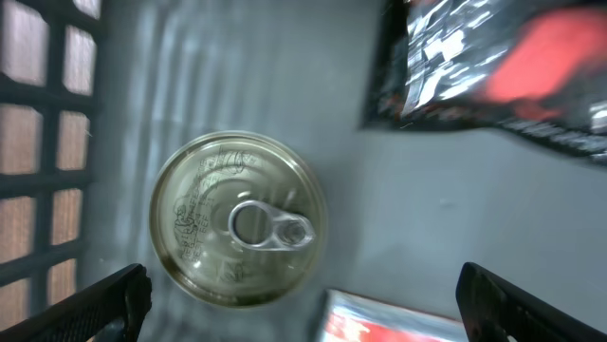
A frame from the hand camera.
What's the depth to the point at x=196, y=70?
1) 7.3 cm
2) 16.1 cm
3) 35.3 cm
2)
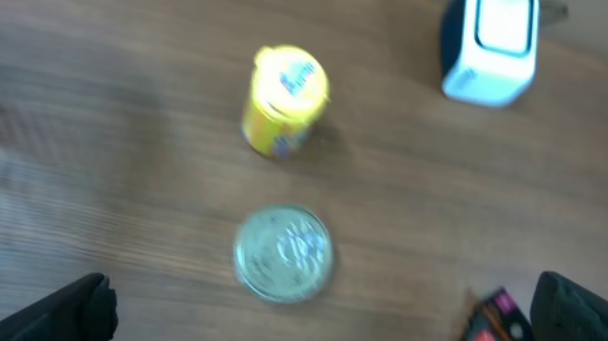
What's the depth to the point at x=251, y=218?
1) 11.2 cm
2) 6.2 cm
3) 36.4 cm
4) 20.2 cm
3)
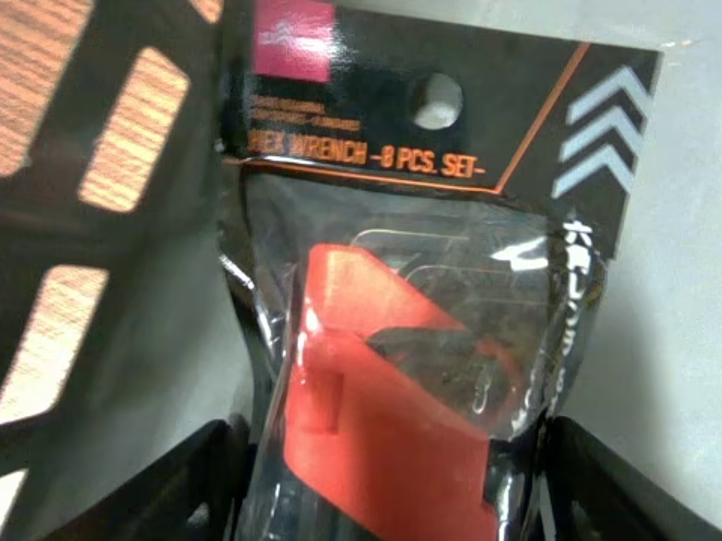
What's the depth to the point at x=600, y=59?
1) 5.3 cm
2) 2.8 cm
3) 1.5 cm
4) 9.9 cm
4)
